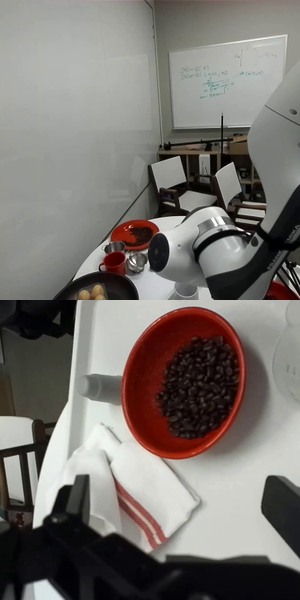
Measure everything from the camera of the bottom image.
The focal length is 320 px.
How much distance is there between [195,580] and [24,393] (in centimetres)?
240.9

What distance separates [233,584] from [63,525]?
2.27 inches

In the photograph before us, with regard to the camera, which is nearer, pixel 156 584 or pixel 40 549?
pixel 156 584

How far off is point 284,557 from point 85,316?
0.45 meters

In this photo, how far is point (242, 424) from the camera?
0.36 meters

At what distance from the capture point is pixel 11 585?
3.24 inches

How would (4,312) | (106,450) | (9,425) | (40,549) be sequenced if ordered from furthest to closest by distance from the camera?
(9,425) > (4,312) > (106,450) > (40,549)

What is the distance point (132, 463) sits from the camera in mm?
452

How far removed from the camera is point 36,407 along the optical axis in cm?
214.7

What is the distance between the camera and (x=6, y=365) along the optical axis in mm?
2462

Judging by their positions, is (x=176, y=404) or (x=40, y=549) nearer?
(x=40, y=549)

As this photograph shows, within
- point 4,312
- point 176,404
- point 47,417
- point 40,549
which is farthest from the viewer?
point 47,417

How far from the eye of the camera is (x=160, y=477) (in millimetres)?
427

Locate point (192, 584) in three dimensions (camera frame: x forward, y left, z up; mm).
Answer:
(81, -10, -33)

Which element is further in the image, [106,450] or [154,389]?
[106,450]

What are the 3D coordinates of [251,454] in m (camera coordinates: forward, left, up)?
(0.360, -0.109, -0.005)

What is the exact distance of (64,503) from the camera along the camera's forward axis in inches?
5.11

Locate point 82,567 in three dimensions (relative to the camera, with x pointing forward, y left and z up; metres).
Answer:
(0.095, 0.020, -0.036)

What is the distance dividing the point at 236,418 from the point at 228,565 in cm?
28.7

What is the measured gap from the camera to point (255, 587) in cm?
9.1

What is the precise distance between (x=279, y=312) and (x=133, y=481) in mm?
264

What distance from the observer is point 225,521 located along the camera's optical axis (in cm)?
38.3

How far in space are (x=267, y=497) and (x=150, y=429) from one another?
0.26 metres
